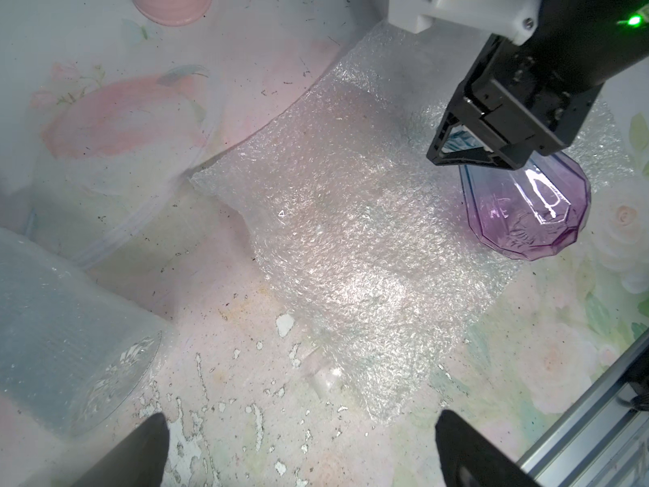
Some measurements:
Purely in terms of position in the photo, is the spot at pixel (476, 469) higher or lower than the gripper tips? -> The spot at pixel (476, 469) is lower in the photo.
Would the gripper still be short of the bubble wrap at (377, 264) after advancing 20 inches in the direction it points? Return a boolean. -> false
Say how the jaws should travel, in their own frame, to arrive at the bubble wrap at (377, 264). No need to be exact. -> You'd move 3 inches right, 2 inches down and 8 inches forward.
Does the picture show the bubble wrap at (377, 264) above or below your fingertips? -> The bubble wrap at (377, 264) appears above the fingertips in the picture.
